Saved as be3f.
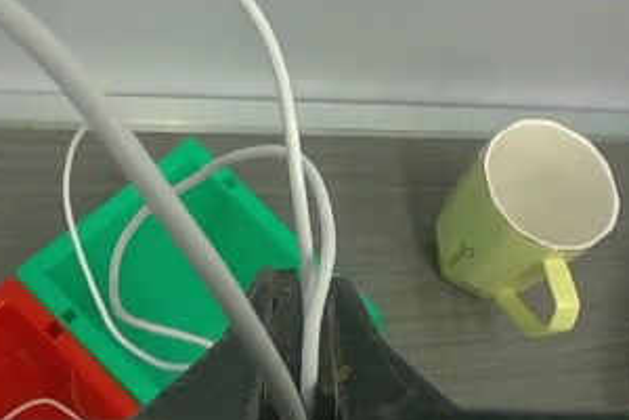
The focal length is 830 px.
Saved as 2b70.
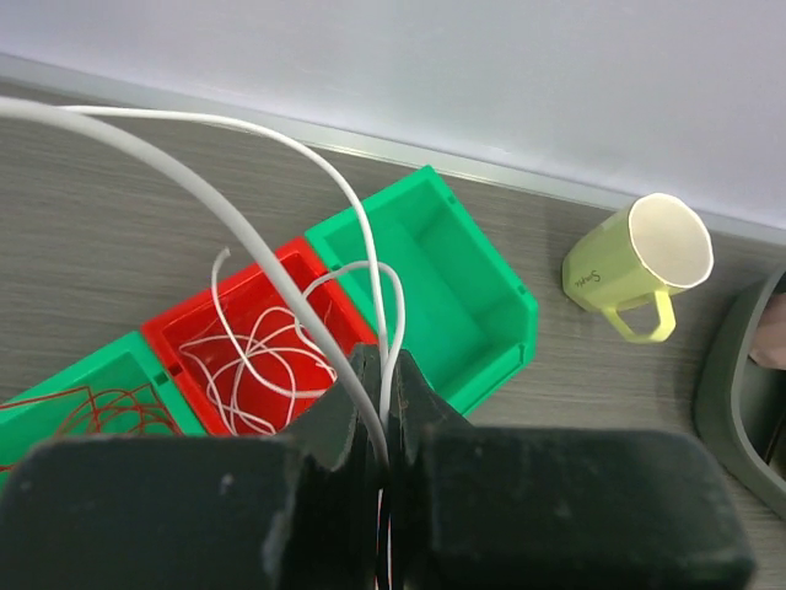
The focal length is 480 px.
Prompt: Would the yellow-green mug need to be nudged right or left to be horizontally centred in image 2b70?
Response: left

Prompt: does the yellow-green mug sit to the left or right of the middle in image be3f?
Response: right

